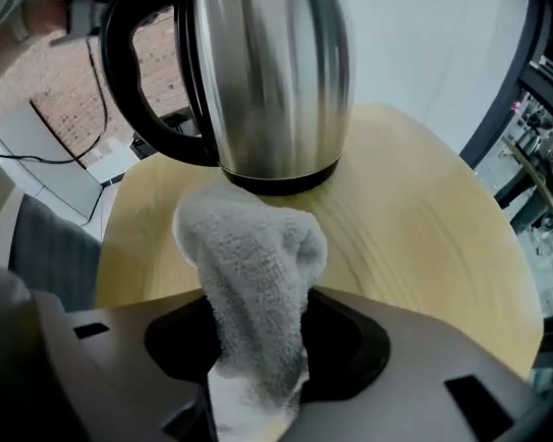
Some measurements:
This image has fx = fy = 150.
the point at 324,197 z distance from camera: 0.148 m.
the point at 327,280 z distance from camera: 0.114 m.
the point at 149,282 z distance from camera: 0.119 m.
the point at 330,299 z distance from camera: 0.075 m.
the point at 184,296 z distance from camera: 0.073 m.
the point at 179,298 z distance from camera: 0.070 m.
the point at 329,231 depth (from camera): 0.132 m.
